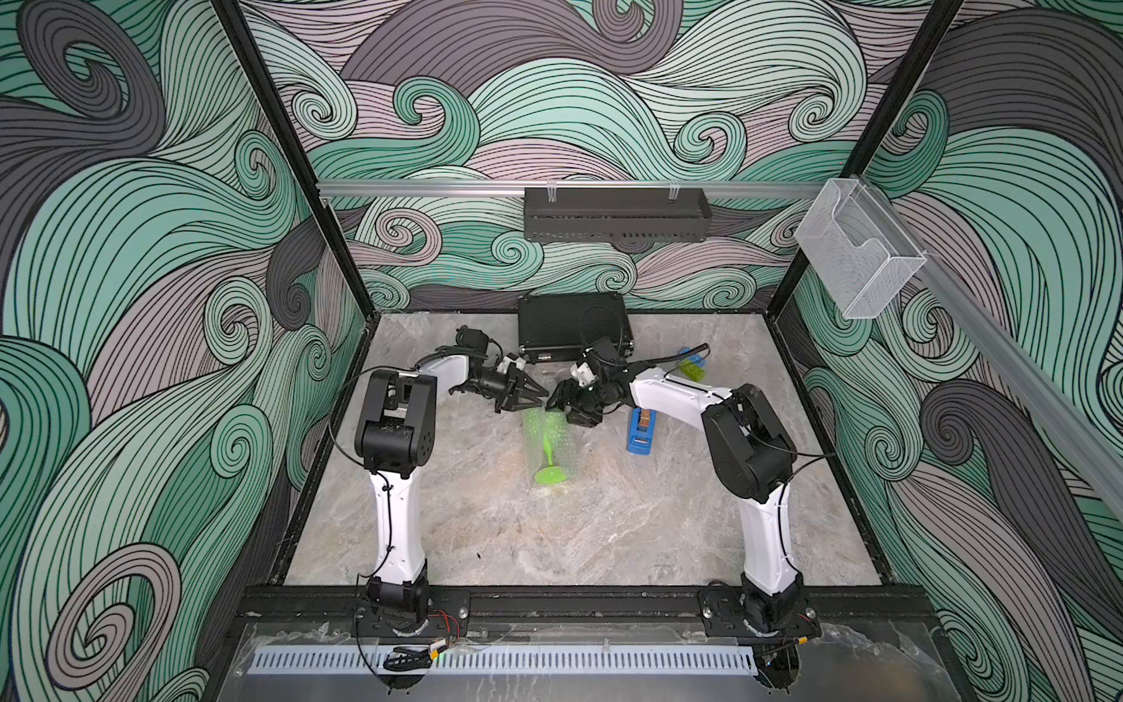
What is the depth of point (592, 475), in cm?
92.1
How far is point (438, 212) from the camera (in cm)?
104.8
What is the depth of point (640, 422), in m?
0.954
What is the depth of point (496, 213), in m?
1.043
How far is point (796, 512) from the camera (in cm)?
87.2
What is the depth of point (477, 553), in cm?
81.7
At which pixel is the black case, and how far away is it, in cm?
(575, 336), 81.6 cm
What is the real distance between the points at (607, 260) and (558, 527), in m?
0.682
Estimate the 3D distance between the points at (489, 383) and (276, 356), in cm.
44.2
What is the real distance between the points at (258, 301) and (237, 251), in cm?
10.0
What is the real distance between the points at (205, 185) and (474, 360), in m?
0.521
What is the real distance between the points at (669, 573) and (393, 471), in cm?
54.5
